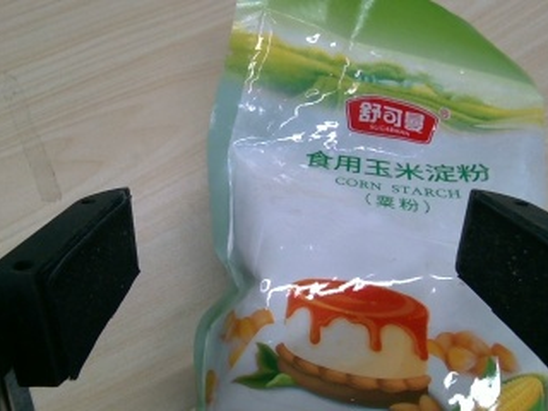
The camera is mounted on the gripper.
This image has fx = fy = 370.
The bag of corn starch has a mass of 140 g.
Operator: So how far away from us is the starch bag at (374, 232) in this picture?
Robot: 5 inches
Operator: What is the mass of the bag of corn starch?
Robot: The bag of corn starch has a mass of 140 g.
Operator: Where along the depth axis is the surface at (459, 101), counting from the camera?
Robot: 7 inches
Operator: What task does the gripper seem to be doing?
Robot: It seems to be lining up its open fingers around a bag, perhaps to pick it up.
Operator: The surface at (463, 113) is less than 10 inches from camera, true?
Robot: yes
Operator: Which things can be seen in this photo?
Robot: A printed plastic bag, two black gripper fingers and a light wood-grain surface are in view.
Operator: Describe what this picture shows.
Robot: A green and white bag of corn starch lies on a light wood-grain surface, with a black gripper finger on either side of the view.
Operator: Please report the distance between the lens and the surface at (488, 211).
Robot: 3 inches
